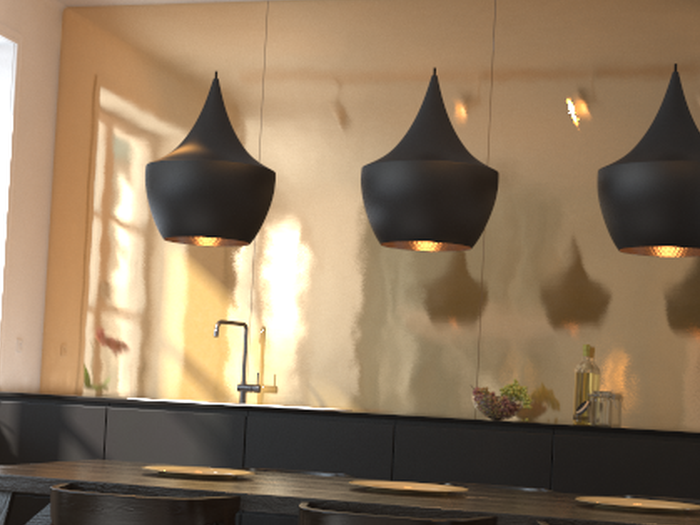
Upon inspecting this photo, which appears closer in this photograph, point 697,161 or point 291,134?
point 697,161

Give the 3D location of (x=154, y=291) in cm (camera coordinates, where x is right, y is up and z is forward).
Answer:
(-93, -14, 700)

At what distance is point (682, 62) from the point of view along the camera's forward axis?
6.51 m

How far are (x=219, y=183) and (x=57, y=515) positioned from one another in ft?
3.87

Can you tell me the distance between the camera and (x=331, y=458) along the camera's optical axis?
5.99 meters

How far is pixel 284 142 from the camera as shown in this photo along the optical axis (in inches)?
272

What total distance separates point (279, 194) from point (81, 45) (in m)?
1.28

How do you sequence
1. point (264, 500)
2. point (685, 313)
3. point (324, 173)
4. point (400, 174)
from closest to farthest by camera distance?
point (264, 500) → point (400, 174) → point (685, 313) → point (324, 173)

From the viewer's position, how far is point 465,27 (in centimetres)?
676

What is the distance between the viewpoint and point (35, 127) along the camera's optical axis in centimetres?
701

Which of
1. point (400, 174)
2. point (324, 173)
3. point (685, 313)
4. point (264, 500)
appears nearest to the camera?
point (264, 500)

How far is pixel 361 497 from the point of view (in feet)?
13.2

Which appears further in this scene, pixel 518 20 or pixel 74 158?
pixel 74 158

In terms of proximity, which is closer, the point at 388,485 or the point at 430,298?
the point at 388,485

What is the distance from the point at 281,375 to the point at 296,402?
0.14 m

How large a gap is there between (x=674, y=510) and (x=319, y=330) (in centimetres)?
287

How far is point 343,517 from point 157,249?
11.9ft

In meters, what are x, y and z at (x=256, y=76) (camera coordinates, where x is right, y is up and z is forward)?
(-0.44, 0.87, 6.98)

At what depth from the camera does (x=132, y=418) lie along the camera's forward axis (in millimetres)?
6217

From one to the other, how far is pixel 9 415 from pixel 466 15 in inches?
107

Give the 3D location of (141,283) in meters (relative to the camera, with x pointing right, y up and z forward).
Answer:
(-1.00, -0.10, 7.02)

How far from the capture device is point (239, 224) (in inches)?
178

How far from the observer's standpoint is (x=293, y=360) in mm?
6800
